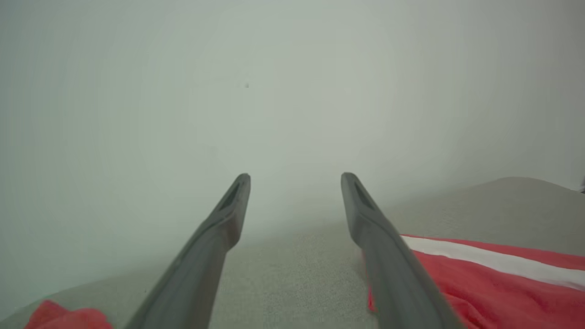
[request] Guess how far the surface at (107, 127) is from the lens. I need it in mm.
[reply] From the lens, the surface at (107, 127) is about 365 mm away.
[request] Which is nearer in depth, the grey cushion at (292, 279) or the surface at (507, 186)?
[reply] Looking at the grey cushion at (292, 279) and the surface at (507, 186), what sits nearer the lens is the grey cushion at (292, 279).
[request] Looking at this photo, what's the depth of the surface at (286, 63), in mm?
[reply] The z-distance from the camera to the surface at (286, 63) is 416 mm.
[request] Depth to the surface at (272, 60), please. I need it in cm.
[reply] Relative to the camera, the surface at (272, 60) sits at a depth of 40.7 cm.
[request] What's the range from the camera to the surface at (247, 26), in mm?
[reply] The surface at (247, 26) sits 381 mm from the camera.
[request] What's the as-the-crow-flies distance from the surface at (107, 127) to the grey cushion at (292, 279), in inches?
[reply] Taking depth into account, the surface at (107, 127) and the grey cushion at (292, 279) are 15.5 in apart.
